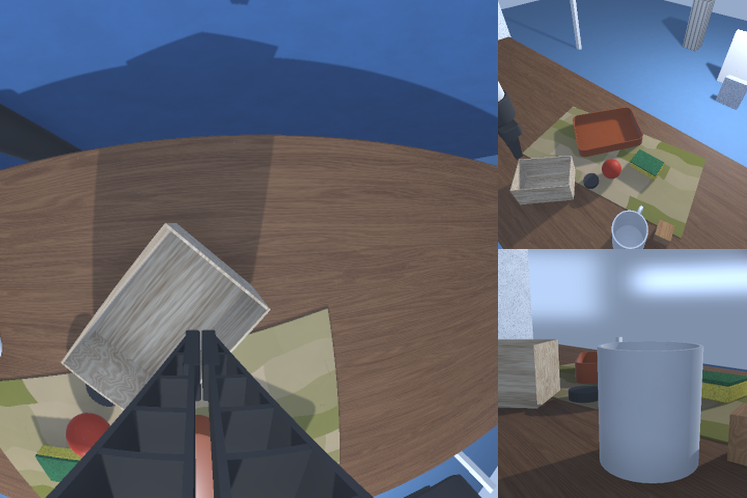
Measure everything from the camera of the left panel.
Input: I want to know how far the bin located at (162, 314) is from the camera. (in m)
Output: The depth is 0.290 metres.
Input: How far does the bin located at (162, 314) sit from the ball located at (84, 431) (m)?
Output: Estimated: 0.184 metres.
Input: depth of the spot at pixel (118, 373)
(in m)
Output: I'd say 0.246 metres.
